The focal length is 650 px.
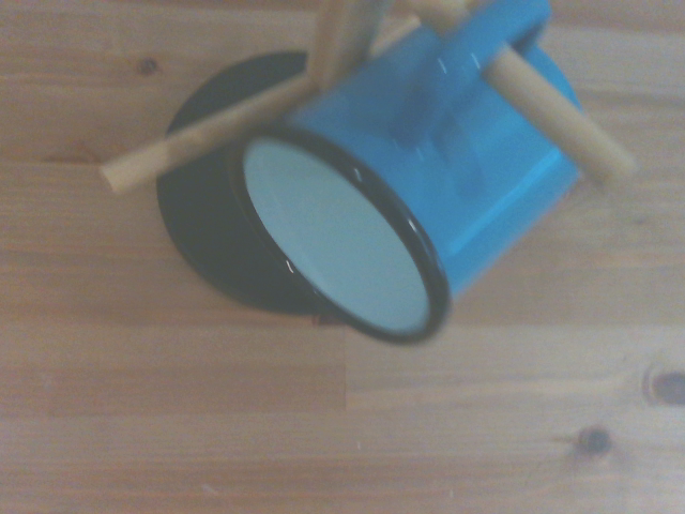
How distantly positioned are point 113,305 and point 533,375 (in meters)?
0.226

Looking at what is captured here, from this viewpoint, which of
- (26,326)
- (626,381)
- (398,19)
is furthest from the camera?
(398,19)

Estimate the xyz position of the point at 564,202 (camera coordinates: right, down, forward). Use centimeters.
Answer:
(12.9, -3.2, 38.0)

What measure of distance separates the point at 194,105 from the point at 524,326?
0.217 meters

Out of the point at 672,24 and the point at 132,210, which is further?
the point at 672,24

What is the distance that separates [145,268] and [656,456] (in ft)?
0.954

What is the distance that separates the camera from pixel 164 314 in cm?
33.9

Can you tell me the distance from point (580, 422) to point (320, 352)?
0.144 meters

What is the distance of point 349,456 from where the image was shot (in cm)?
33.4

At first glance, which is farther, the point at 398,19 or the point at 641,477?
the point at 398,19

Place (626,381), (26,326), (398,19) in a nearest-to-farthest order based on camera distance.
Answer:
(26,326) < (626,381) < (398,19)

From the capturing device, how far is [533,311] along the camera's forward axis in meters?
0.362

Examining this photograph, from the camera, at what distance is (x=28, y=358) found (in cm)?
32.8

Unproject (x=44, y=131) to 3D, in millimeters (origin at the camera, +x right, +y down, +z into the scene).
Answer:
(-161, -68, 352)

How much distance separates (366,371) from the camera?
0.344 metres

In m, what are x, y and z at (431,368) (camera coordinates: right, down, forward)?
(0.048, 0.060, 0.348)

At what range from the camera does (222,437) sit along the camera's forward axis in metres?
0.329

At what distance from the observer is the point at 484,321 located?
358mm

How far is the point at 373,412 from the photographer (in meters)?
0.340

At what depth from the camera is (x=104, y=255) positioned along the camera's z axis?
342 mm

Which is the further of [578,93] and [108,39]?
[578,93]

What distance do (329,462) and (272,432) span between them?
0.033 metres

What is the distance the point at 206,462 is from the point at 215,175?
0.481 feet
